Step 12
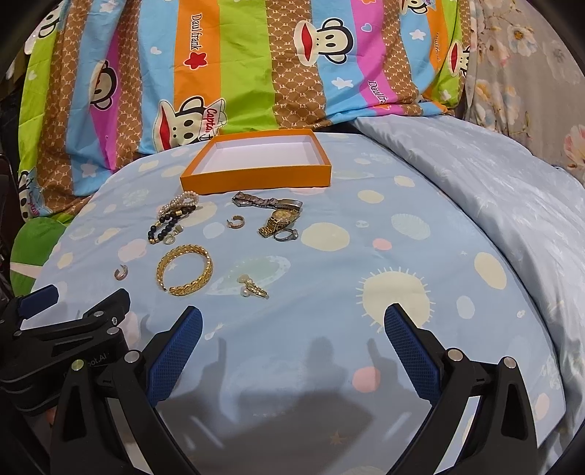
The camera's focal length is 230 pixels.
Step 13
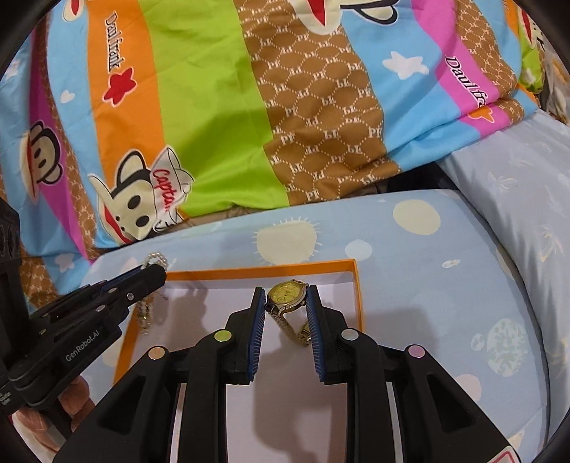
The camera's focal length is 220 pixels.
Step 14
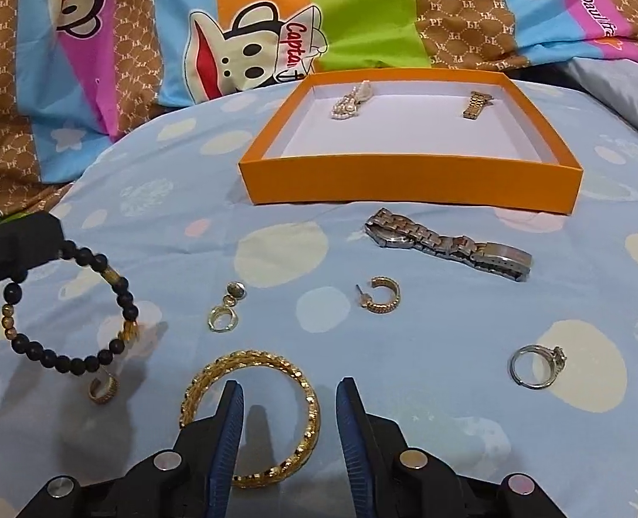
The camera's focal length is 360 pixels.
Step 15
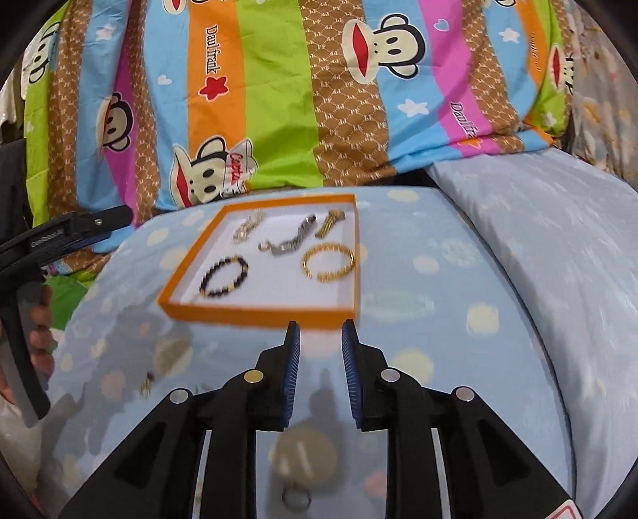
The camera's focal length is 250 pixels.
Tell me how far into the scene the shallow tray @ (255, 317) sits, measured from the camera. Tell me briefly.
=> The shallow tray @ (255, 317) is at a depth of 20.8 cm.
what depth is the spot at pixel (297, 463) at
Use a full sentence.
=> Seen from the camera, the spot at pixel (297, 463) lies at a depth of 13.0 cm.
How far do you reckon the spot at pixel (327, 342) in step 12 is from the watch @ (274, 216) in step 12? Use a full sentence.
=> In the real scene, the spot at pixel (327, 342) in step 12 and the watch @ (274, 216) in step 12 are separated by 13.9 cm, point to point.
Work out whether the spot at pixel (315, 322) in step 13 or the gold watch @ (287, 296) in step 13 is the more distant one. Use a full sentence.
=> Of the spot at pixel (315, 322) in step 13 and the gold watch @ (287, 296) in step 13, the one with the larger depth is the gold watch @ (287, 296) in step 13.
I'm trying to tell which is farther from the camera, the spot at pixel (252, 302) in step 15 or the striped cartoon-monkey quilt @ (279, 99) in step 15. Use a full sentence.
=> Of the spot at pixel (252, 302) in step 15 and the striped cartoon-monkey quilt @ (279, 99) in step 15, the more distant from the viewpoint is the striped cartoon-monkey quilt @ (279, 99) in step 15.
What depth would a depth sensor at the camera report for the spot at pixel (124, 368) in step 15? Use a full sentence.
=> The range from the camera to the spot at pixel (124, 368) in step 15 is 19.6 cm.
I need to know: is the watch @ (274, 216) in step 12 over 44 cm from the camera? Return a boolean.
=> false
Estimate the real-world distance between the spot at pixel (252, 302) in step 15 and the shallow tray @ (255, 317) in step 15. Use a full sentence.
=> Taking depth into account, the spot at pixel (252, 302) in step 15 and the shallow tray @ (255, 317) in step 15 are 4.5 cm apart.
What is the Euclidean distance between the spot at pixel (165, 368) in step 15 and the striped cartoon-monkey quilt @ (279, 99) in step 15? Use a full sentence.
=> Taking depth into account, the spot at pixel (165, 368) in step 15 and the striped cartoon-monkey quilt @ (279, 99) in step 15 are 50.1 cm apart.
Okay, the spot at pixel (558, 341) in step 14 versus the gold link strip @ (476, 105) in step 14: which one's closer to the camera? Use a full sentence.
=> In the depth comparison of the spot at pixel (558, 341) in step 14 and the gold link strip @ (476, 105) in step 14, the closer one is the spot at pixel (558, 341) in step 14.
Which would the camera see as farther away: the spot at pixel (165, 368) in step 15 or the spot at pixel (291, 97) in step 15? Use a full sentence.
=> Between the spot at pixel (165, 368) in step 15 and the spot at pixel (291, 97) in step 15, the one lying at greater depth is the spot at pixel (291, 97) in step 15.
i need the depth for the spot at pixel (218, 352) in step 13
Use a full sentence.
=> The z-distance from the camera to the spot at pixel (218, 352) in step 13 is 6.5 cm.
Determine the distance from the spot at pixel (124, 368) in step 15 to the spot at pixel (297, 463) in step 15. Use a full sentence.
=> Taking depth into account, the spot at pixel (124, 368) in step 15 and the spot at pixel (297, 463) in step 15 are 21.9 cm apart.
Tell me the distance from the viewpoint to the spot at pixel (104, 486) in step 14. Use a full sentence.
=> Seen from the camera, the spot at pixel (104, 486) in step 14 lies at a depth of 6.2 cm.
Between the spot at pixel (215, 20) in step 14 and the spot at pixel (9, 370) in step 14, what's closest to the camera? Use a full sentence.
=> Looking at the spot at pixel (215, 20) in step 14 and the spot at pixel (9, 370) in step 14, the camera sits closer to the spot at pixel (9, 370) in step 14.
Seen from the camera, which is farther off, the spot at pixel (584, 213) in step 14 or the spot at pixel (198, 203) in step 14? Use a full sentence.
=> Seen from the camera, of the spot at pixel (584, 213) in step 14 and the spot at pixel (198, 203) in step 14 the further one is the spot at pixel (198, 203) in step 14.
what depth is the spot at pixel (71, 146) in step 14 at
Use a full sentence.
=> The photo places the spot at pixel (71, 146) in step 14 at a depth of 51.4 cm.
